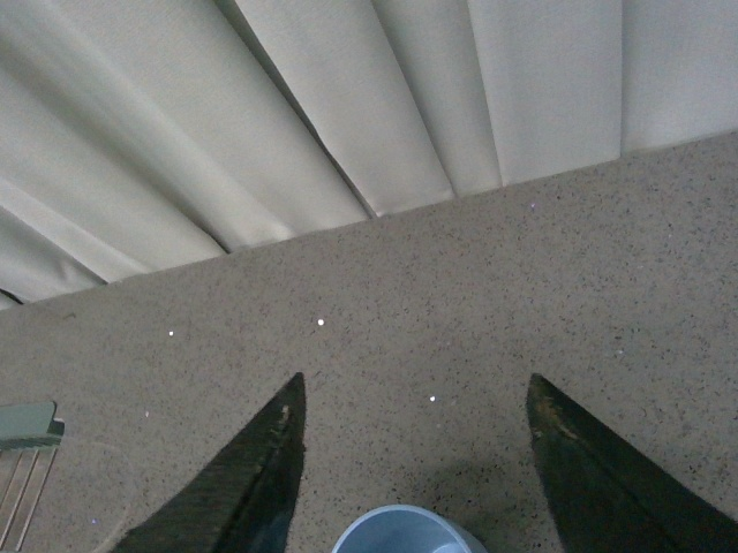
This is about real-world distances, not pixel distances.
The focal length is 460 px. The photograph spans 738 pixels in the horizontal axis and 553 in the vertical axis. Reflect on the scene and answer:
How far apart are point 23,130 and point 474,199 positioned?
39.5 cm

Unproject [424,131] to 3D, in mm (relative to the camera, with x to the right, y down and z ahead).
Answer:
(45, -121, 370)

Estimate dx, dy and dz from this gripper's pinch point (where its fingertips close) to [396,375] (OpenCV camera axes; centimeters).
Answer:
(1.4, 5.3, 27.3)

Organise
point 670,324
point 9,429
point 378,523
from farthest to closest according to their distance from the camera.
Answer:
1. point 9,429
2. point 670,324
3. point 378,523

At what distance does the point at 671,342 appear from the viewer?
0.301m

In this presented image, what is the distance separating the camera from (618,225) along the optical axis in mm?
354

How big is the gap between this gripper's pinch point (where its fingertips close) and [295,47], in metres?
0.250

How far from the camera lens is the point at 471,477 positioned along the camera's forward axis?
1.025 ft

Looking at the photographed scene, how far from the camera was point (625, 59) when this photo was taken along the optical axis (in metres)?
0.325

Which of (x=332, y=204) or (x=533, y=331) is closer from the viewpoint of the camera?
(x=533, y=331)

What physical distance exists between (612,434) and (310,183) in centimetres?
37.4

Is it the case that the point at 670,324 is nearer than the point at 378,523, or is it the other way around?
the point at 378,523

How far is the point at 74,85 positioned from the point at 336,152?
0.723 feet

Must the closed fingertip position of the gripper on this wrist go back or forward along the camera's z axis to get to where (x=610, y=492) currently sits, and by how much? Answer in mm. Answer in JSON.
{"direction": "back", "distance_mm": 30}

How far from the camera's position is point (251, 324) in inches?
18.24

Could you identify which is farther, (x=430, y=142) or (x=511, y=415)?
(x=430, y=142)

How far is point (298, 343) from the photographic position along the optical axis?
1.404 ft

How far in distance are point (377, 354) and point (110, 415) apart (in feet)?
1.014

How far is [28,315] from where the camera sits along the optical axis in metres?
0.644

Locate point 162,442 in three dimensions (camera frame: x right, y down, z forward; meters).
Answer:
(-0.199, 0.155, 0.437)

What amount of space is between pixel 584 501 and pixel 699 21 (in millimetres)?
350

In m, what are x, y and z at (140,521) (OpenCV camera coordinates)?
(-0.205, 0.214, 0.406)

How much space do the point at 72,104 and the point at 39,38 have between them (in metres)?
0.063

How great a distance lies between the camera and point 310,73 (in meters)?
0.297

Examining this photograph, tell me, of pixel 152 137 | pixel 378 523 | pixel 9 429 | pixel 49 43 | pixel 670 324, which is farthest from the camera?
pixel 9 429

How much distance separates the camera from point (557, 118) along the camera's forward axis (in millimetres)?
343

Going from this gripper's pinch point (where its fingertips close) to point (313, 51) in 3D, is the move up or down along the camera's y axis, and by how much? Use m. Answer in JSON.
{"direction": "up", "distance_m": 0.166}
